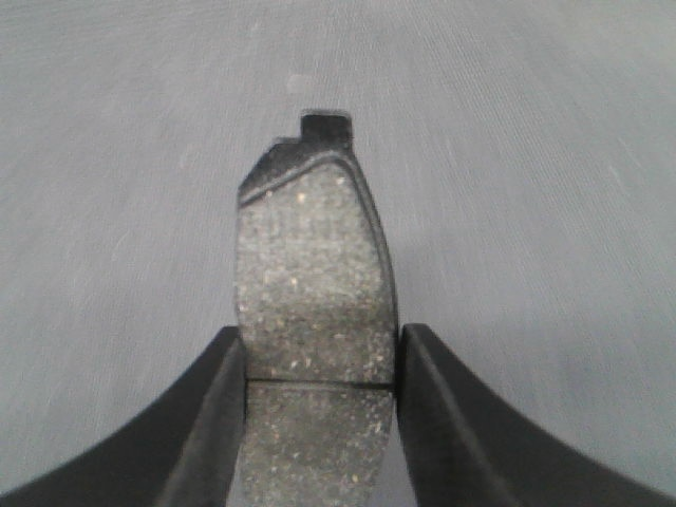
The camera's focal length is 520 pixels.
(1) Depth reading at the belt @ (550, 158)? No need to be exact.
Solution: The camera is 282mm from the belt @ (550, 158).
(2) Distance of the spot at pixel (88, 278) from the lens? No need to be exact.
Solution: Roughly 265mm from the viewpoint.
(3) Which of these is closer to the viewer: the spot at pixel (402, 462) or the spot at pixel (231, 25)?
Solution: Going with the spot at pixel (402, 462).
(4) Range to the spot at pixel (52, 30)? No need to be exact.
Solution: Maybe 304mm.
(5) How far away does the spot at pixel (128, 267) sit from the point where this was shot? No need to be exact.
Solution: I'd estimate 267mm.
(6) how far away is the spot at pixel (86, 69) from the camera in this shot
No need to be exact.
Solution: It's 293mm away.
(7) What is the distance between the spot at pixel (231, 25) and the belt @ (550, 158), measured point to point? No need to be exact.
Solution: About 197mm, straight-line.
